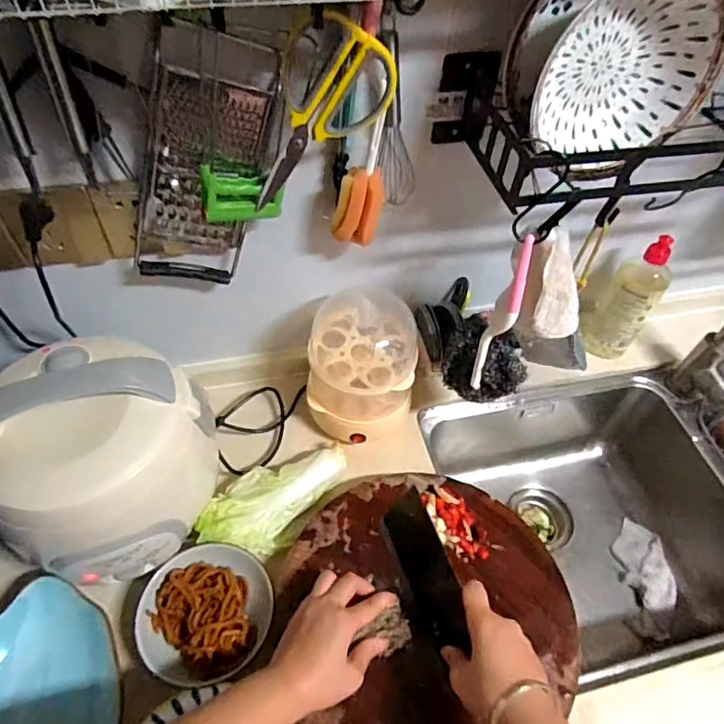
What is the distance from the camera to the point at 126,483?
0.52 metres

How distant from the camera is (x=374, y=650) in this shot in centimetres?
50.7

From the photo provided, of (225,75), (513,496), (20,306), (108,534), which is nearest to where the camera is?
(225,75)

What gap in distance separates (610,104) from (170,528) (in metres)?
0.61

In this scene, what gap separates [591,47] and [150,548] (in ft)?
2.08

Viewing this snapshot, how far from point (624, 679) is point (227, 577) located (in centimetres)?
45.2

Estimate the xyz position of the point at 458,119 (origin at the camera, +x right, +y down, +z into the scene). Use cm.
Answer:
(10.2, -25.7, 55.3)

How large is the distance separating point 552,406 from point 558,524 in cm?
21.6

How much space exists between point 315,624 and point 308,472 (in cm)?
20.2

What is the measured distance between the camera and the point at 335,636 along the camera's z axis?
47.4cm

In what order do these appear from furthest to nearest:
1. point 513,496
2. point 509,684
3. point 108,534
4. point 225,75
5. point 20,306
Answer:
point 513,496 > point 20,306 > point 108,534 > point 225,75 > point 509,684

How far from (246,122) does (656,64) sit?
38.5cm

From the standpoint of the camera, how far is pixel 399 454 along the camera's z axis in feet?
2.36

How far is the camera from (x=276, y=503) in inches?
24.80

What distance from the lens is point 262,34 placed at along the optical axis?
44.2 cm

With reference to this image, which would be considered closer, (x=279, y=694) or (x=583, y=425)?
(x=279, y=694)

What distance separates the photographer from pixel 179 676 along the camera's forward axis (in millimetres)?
529

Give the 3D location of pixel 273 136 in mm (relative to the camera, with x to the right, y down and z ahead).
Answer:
(-87, -222, 515)

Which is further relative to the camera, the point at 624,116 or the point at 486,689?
the point at 624,116

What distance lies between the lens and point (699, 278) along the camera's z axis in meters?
0.92

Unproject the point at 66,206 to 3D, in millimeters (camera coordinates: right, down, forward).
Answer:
(-306, -161, 543)

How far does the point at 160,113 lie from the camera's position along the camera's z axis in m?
0.47
